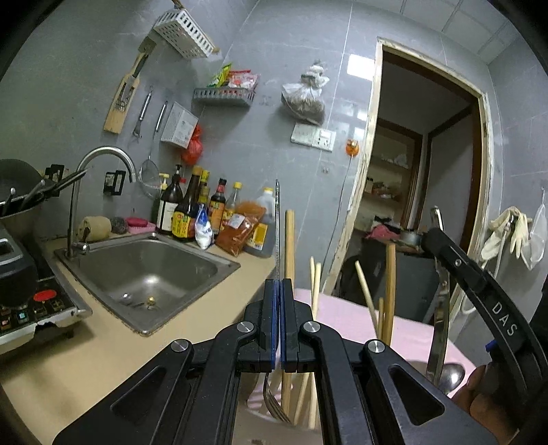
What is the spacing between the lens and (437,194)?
4.505 ft

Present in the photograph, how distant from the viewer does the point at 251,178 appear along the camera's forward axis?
830mm

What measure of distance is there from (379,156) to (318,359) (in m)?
2.277

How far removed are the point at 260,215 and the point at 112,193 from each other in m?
0.513

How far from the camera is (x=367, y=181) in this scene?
6.443 feet

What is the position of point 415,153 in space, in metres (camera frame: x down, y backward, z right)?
(-0.805, -1.716, 1.449)

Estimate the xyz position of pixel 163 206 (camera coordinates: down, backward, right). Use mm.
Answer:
(-88, -669, -398)

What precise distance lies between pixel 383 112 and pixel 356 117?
4.936 feet

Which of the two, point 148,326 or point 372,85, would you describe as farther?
point 372,85

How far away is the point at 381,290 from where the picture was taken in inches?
44.23

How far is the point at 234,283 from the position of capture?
494 millimetres

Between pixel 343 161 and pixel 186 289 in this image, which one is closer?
pixel 186 289

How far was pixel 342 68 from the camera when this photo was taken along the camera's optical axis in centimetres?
70.5

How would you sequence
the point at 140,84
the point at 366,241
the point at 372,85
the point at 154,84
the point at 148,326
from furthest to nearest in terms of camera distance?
the point at 366,241, the point at 372,85, the point at 154,84, the point at 140,84, the point at 148,326

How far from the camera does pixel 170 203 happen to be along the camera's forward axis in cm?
66.9

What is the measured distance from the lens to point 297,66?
739 millimetres

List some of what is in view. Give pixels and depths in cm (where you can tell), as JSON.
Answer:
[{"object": "metal fork", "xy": [276, 226]}, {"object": "doorway", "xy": [425, 171], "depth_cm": 162.1}, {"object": "stove", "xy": [55, 306]}, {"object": "spoon", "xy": [440, 318]}, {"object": "steel sink", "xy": [144, 270], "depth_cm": 59.3}]

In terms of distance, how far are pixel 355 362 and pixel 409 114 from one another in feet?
7.893
